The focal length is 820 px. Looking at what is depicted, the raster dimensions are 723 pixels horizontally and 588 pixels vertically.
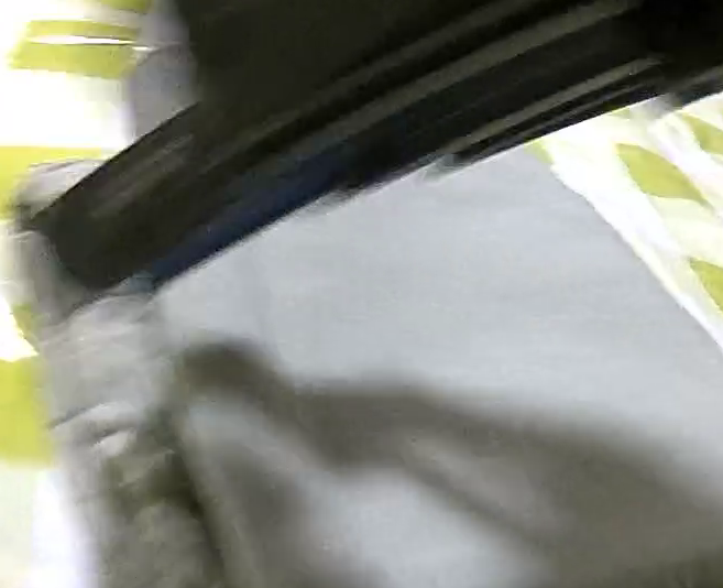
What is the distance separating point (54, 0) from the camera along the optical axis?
0.434 metres

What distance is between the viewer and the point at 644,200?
43.4 cm

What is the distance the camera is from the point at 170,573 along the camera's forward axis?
0.157 meters

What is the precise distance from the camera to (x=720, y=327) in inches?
13.63

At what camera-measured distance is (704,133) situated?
23.50 inches

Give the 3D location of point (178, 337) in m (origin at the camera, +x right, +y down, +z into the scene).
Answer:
(-0.043, 0.009, 0.190)

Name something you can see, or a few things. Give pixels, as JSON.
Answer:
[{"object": "grey pants", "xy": [492, 398]}]

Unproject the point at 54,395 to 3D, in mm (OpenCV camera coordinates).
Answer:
(-78, 23, 196)

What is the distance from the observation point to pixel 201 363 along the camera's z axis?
0.610 ft

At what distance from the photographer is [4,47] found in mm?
370

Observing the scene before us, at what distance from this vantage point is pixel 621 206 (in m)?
0.417
